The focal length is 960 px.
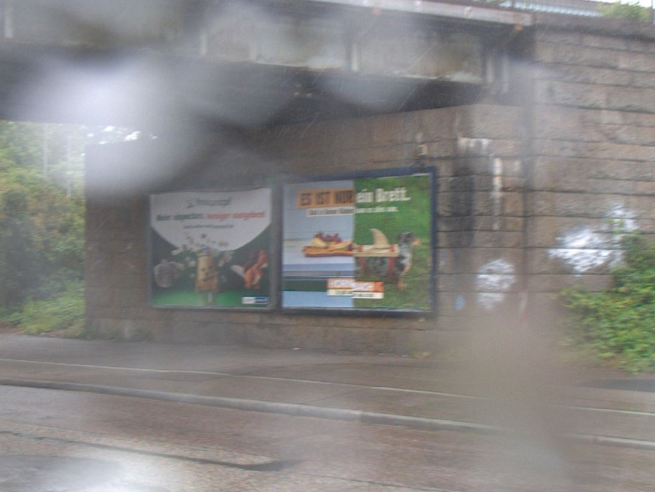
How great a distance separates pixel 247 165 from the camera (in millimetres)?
21382

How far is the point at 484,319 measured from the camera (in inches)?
716

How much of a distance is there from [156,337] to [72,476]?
584 inches

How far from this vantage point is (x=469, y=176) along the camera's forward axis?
1830 cm

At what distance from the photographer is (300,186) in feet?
67.1

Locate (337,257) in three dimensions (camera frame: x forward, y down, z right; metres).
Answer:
(19.83, 0.22, 0.19)

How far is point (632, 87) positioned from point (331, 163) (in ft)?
20.4

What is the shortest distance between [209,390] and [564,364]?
21.5ft

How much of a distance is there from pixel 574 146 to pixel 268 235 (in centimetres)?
666

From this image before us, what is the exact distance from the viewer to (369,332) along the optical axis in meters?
19.5

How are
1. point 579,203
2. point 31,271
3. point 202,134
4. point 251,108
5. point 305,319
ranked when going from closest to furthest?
1. point 579,203
2. point 305,319
3. point 251,108
4. point 202,134
5. point 31,271

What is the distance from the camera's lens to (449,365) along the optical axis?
56.7ft

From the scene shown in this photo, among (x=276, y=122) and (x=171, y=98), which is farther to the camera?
(x=276, y=122)

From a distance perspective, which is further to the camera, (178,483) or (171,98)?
(171,98)

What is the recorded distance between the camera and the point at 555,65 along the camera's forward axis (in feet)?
60.4

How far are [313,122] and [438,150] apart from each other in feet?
12.4

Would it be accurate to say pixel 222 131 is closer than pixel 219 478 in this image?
No

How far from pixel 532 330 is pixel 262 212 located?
647 centimetres

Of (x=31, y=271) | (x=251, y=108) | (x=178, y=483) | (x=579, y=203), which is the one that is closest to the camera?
(x=178, y=483)

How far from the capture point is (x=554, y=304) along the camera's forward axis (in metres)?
18.3

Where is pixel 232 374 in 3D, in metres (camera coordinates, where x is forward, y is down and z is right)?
(16.02, 2.05, -1.58)

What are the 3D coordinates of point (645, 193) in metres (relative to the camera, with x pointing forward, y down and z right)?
(19.14, -1.01, 6.34)

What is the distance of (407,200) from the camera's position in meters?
18.9
